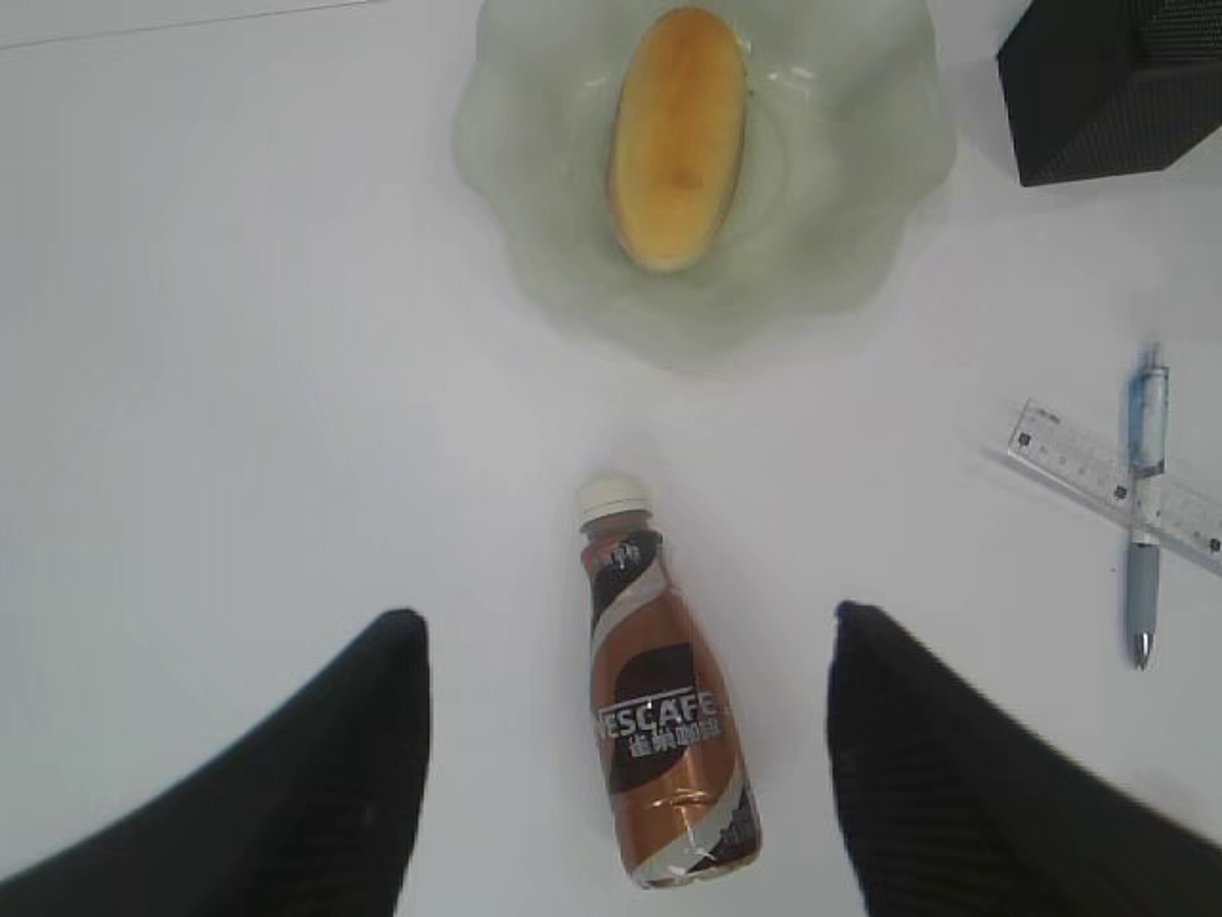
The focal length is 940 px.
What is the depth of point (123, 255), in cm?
46.7
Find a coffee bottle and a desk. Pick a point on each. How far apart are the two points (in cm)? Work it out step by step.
Coffee bottle: pixel (659, 719), depth: about 37.2 cm
Desk: pixel (230, 383), depth: about 45.6 cm
Difference in the image plane: about 24.5 cm
Depth difference = 45.6 - 37.2 = 8.4 cm
Total distance = sqrt(difference in the image plane^2 + depth difference^2) = sqrt(24.5^2 + 8.4^2) = 25.9 cm
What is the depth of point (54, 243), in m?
0.468
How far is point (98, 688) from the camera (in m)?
0.436
